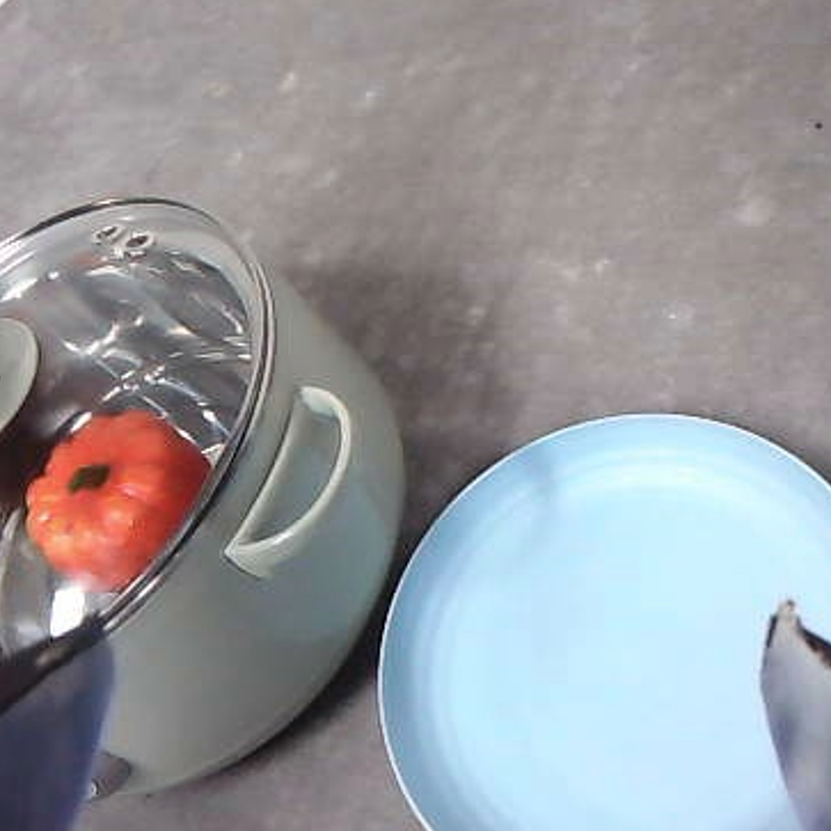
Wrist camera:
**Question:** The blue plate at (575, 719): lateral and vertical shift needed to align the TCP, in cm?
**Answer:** The move is 5.4 cm right and 17.6 cm down.

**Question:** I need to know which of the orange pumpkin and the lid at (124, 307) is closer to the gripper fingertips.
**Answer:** Closer one's the orange pumpkin.

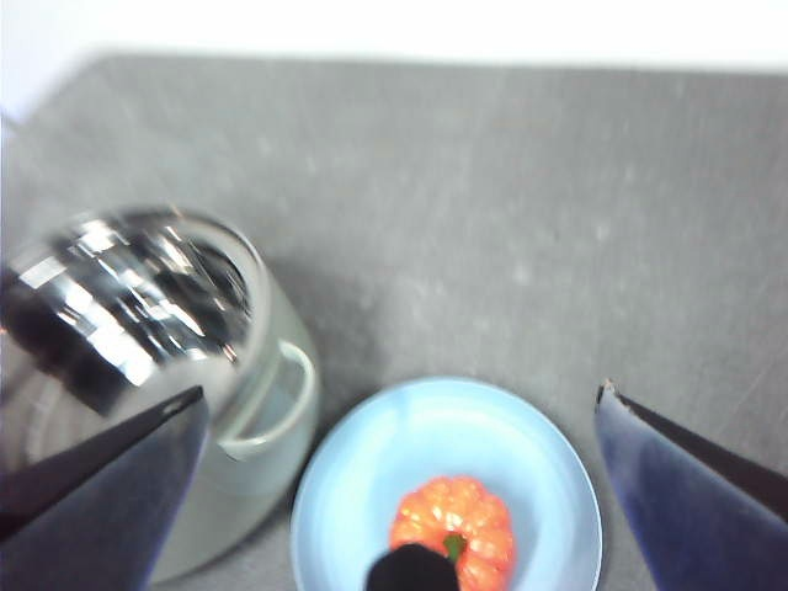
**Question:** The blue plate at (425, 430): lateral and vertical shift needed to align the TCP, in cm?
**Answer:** The move is 1.7 cm right and 17.7 cm down.

